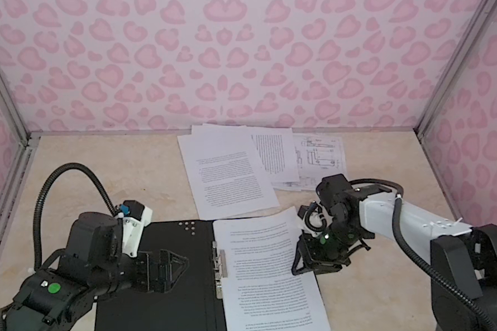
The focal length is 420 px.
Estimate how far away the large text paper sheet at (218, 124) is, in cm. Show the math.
True size ≈ 15.8 cm
Edges: (192, 124), (245, 124)
Apparent size = 245 − 192 = 53 px
Distance = focal length × true size / apparent size = 420 × 15.8 / 53 = 125.2 cm
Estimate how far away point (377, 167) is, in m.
1.160
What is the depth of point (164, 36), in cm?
103.4
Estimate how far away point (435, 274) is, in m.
0.521
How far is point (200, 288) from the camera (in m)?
0.913
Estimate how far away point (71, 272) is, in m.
0.586
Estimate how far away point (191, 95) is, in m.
1.169
